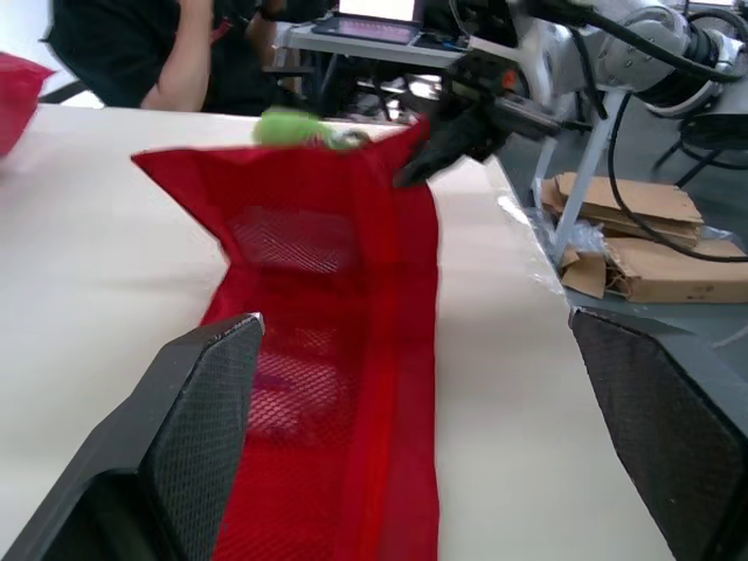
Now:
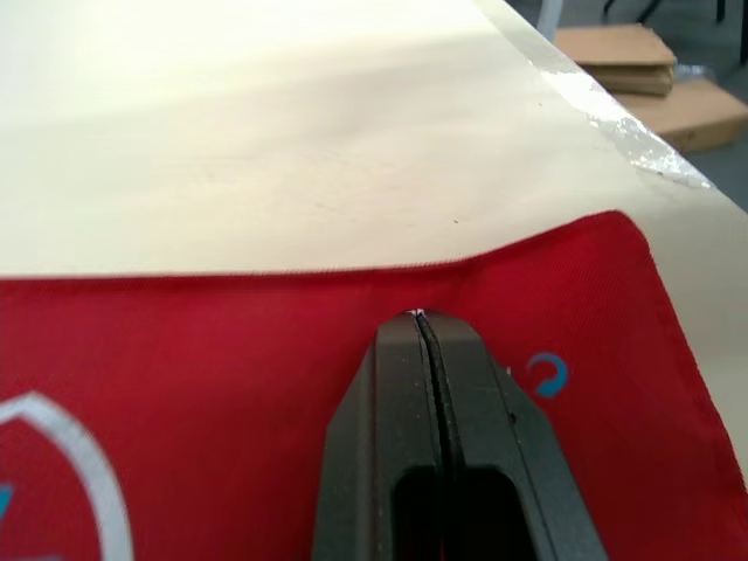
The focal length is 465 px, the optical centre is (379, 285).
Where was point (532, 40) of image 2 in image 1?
[512, 200]
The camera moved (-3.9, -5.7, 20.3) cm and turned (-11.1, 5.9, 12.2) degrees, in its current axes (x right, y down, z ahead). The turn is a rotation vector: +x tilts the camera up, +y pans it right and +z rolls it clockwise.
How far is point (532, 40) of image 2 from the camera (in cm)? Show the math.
Same point in image 1: (512, 200)
Lens distortion: small
Corrected for the turn = (512, 200) rotated by (11.1, -5.9, -12.2) degrees = (437, 83)
Parallax in x = 437 - 532 = -95 px
Pixels from centre = 437 - 379 = 58 px
Depth = (focal length × move right - pixels from centre × move ahead) / parallax = (465 × (-3.9) - 58 × 20.3) / (-95) = (-1813.5 - 1177.4) / (-95) = -2990.9 / (-95) = 31.5 cm
